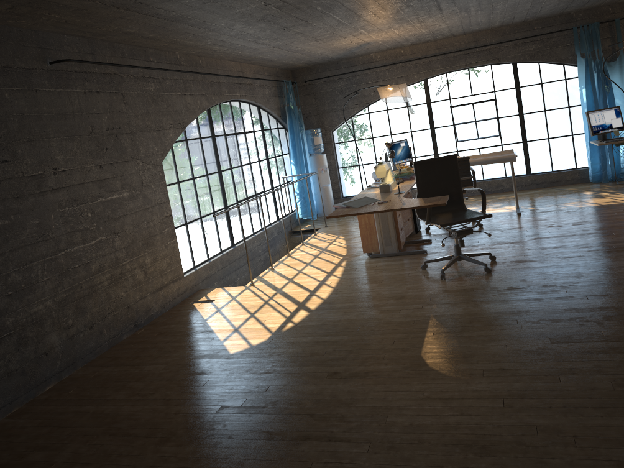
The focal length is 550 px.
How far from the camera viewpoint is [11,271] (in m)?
3.65

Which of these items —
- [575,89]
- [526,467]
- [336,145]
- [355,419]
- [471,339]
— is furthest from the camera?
[336,145]

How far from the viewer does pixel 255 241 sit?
724 cm

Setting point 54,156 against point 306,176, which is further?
point 306,176

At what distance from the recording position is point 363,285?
5.01 metres

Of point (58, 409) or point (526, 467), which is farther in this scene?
point (58, 409)

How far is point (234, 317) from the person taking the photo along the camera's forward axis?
15.6 feet

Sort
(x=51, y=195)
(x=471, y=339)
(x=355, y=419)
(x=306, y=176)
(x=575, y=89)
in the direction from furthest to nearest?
1. (x=575, y=89)
2. (x=306, y=176)
3. (x=51, y=195)
4. (x=471, y=339)
5. (x=355, y=419)

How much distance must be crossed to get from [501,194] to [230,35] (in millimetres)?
5067

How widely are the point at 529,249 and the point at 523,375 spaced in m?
2.53

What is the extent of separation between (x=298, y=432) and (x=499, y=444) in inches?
37.2

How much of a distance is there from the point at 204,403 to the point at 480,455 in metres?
1.59

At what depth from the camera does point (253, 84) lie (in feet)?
25.0

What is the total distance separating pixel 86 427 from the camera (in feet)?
10.6

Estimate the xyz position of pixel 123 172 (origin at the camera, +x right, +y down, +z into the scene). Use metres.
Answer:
(-1.66, -0.54, 4.79)

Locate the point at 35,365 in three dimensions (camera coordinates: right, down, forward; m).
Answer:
(-1.86, 0.88, 3.79)

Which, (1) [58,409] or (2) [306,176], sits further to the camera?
(2) [306,176]

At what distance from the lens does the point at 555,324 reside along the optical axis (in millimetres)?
3517

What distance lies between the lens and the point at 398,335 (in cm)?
376

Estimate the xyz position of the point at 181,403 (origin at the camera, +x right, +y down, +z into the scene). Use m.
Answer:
(-0.76, 0.99, 3.32)

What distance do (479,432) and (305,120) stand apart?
7.38 meters

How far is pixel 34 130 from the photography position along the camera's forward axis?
153 inches

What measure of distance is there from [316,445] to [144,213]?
3073 mm
